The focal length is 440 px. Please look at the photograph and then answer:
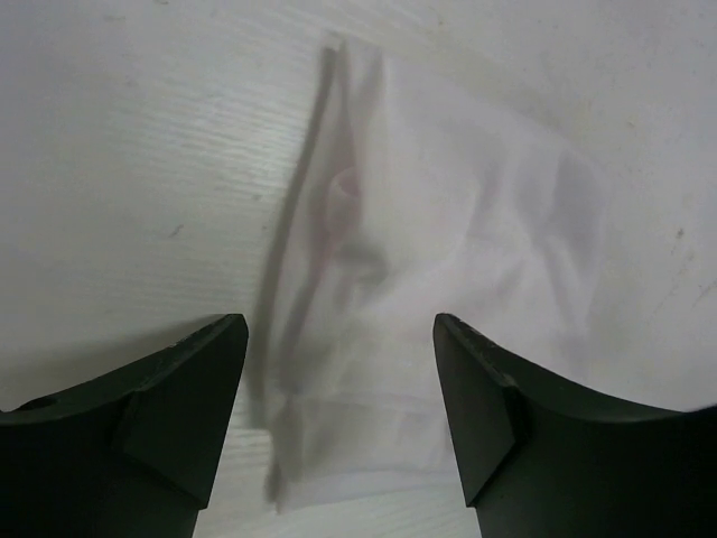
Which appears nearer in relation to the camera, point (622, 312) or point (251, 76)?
point (251, 76)

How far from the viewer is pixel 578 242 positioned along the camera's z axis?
0.247 meters

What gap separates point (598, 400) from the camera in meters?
0.074

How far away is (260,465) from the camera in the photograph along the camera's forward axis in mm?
164

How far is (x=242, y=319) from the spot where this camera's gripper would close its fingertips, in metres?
0.032

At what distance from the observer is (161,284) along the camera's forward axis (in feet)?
0.451

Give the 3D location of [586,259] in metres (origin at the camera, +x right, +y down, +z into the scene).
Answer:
(0.138, -0.009, 0.254)

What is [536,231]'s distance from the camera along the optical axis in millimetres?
223

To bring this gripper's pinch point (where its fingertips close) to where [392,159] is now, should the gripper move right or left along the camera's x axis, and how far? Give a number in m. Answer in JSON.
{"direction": "right", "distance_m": 0.022}

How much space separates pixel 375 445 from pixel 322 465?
0.025 m

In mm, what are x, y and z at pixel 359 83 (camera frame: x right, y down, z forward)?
(3, -73, 167)

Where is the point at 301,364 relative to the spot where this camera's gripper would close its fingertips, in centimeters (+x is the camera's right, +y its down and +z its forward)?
(-1.4, 1.8, 1.9)

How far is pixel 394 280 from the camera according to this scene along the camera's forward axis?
7.12 inches

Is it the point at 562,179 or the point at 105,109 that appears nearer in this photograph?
the point at 105,109

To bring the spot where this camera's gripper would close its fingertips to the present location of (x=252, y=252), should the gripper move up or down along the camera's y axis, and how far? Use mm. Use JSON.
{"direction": "up", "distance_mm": 24}

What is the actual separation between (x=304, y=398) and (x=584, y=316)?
187 mm

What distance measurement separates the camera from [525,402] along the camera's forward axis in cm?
7.4

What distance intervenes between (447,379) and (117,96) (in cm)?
12.6

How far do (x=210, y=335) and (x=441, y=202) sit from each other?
0.112m

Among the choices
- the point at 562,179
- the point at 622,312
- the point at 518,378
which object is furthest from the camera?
the point at 622,312

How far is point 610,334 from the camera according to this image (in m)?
0.298

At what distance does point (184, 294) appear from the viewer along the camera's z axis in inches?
5.57

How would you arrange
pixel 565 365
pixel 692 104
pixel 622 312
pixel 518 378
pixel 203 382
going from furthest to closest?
pixel 692 104, pixel 622 312, pixel 565 365, pixel 203 382, pixel 518 378

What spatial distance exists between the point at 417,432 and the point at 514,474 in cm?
12.9

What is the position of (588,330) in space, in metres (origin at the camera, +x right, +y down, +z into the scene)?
(0.154, 0.035, 0.279)

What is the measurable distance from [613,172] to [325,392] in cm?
23.1
